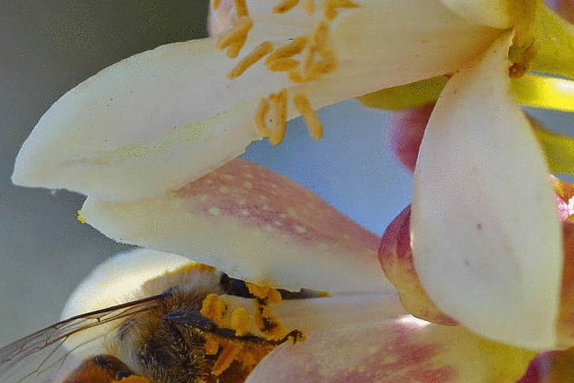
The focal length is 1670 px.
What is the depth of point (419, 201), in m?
0.052
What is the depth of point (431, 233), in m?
0.051
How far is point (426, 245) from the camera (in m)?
0.051
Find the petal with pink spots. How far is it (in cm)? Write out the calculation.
Location: (252, 229)
Edge pixels: (87, 201), (374, 253)
Apparent span = sqrt((374 - 87)^2 + (253 - 201)^2) = 292 px
True span ≈ 1.1 cm
Distance from the camera = focal length * true span / apparent span = 1670 * 1.1 / 292 = 6.3 cm
